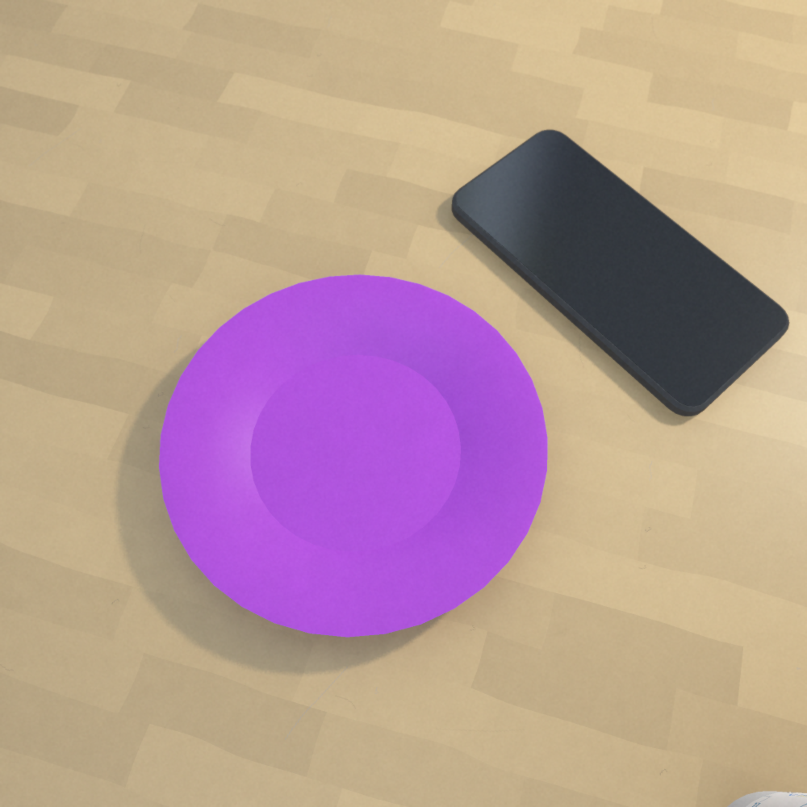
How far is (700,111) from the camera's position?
1.373 feet

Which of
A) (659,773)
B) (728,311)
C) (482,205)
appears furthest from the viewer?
(482,205)

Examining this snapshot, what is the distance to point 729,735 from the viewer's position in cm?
29.1

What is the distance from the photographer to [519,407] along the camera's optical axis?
12.99 inches

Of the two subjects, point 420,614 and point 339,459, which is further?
point 339,459

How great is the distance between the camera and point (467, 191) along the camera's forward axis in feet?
1.26

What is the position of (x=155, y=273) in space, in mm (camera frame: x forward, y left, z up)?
(373, 118, 62)

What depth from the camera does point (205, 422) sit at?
1.078ft

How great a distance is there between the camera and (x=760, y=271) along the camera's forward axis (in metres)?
0.38

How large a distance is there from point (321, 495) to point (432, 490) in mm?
46

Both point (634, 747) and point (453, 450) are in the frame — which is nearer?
point (634, 747)

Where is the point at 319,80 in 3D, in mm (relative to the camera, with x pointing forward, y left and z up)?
(426, 46, 175)

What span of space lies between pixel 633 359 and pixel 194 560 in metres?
0.20

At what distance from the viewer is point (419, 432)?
1.102 ft

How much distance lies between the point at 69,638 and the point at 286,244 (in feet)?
0.65

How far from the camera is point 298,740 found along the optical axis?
11.37 inches

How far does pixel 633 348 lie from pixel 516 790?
0.19 meters
